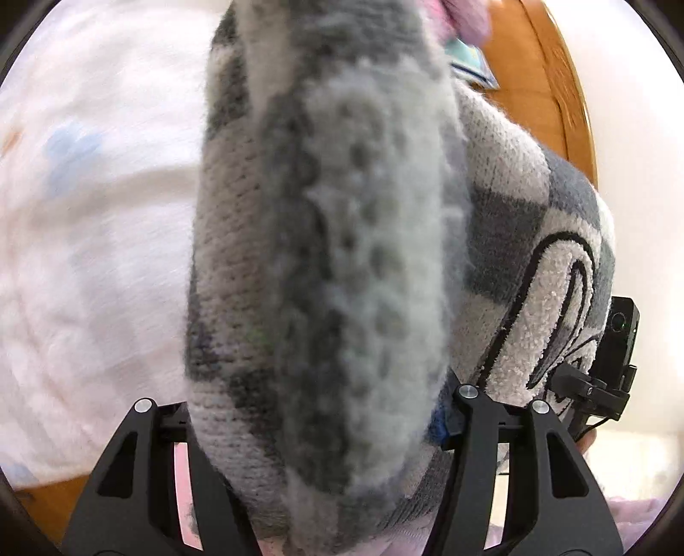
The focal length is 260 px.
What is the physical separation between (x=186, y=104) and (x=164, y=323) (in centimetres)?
29.3

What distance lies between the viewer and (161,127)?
0.236 metres

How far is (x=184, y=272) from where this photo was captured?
0.297 metres

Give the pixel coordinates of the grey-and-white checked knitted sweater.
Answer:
[325,265]

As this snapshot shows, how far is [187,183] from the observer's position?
11.03 inches

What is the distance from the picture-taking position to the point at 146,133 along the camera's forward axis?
223mm

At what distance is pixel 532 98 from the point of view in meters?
0.730

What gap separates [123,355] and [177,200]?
21.1cm

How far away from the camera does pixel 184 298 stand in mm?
299

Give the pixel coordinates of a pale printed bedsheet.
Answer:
[93,206]

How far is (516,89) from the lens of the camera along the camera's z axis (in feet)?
2.475

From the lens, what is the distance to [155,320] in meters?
0.271

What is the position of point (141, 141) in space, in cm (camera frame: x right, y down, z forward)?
(-24.9, -16.9, 22.1)

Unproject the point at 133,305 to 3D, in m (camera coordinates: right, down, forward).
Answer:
(-0.258, 0.033, 0.248)

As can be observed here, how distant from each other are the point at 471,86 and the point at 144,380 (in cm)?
145.5

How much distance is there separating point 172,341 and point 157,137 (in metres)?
0.264
